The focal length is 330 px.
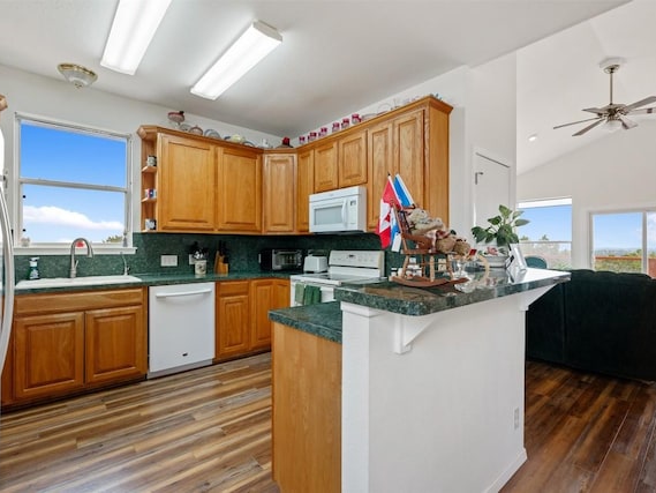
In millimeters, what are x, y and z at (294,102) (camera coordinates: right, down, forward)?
(-344, -1489, 3401)

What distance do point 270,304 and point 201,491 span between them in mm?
2108

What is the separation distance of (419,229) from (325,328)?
511 millimetres

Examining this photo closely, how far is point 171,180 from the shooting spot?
3268mm

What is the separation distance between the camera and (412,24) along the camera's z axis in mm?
2188

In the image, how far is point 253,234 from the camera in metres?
4.05

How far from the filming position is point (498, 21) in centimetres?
212

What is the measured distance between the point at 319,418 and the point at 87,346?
234cm

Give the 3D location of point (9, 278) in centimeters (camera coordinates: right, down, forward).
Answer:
(-130, 13, 136)

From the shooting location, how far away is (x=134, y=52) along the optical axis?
244 cm

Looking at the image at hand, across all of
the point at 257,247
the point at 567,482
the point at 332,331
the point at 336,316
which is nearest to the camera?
the point at 332,331

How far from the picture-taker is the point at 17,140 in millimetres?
2850

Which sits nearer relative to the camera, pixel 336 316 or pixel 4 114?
pixel 336 316

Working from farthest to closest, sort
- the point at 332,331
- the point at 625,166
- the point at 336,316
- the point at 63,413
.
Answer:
the point at 625,166, the point at 63,413, the point at 336,316, the point at 332,331

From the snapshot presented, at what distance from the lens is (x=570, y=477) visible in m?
1.72

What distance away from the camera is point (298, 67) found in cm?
274

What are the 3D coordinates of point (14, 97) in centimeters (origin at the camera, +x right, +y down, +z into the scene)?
(-265, -126, 281)

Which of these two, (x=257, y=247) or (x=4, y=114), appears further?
(x=257, y=247)

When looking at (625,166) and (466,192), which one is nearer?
(466,192)

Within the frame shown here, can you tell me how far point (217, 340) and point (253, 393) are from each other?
841 mm

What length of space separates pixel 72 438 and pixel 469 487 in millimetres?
2329

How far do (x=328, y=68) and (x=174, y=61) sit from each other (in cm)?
123

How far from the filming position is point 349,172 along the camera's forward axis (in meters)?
3.28
